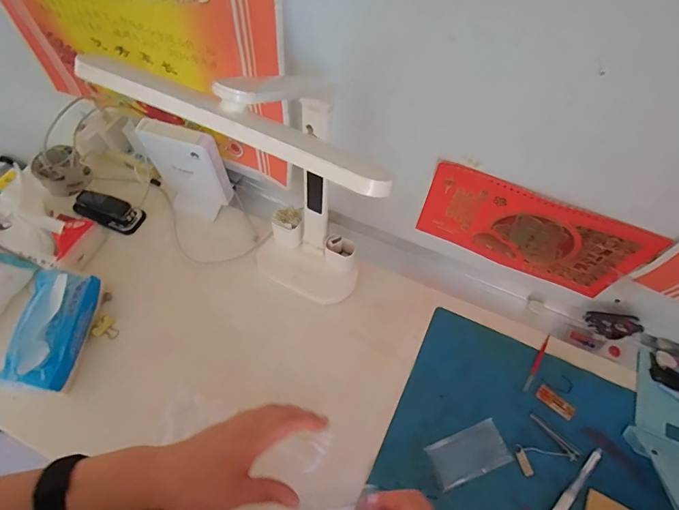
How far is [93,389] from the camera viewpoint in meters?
0.58

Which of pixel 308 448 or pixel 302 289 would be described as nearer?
pixel 308 448

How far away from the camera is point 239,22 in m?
0.46

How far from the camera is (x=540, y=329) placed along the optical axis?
25.25 inches

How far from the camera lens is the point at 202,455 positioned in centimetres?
34.6

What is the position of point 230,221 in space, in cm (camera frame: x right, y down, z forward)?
(-19.5, -6.0, 71.8)

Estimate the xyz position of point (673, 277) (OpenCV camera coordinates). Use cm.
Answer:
(40.4, 2.8, 48.7)

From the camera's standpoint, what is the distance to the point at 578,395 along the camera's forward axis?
0.58 meters

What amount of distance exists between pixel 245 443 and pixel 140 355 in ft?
1.04

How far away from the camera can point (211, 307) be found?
61.6 cm

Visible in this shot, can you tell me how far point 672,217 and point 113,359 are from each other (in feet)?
2.41

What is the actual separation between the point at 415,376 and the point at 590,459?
0.25 meters

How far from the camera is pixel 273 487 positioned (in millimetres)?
353

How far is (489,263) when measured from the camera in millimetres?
667

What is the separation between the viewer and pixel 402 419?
22.07 inches

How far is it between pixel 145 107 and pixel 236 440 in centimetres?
56.1

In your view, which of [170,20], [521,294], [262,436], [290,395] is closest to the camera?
[262,436]

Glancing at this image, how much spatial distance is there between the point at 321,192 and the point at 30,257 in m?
0.47

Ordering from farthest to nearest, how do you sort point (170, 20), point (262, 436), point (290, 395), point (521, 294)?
point (521, 294) > point (290, 395) > point (170, 20) > point (262, 436)

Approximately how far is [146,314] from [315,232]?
28.6cm

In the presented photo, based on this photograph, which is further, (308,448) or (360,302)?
(360,302)

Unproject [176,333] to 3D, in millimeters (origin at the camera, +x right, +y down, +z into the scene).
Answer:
(-244, 117, 602)

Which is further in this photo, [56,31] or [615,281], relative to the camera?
[56,31]
